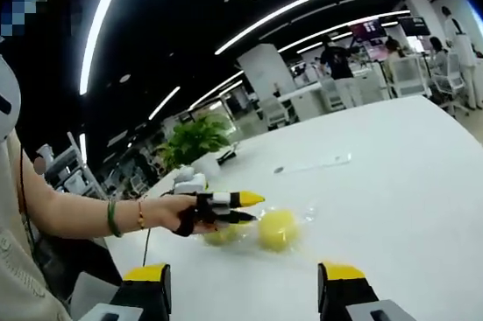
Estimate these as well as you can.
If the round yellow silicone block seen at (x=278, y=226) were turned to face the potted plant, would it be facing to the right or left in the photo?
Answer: Left.
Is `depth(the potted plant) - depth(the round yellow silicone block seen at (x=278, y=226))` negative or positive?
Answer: Positive.
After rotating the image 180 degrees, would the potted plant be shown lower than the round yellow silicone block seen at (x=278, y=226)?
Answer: Yes.
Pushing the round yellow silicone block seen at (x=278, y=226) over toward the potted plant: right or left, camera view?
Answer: Left.
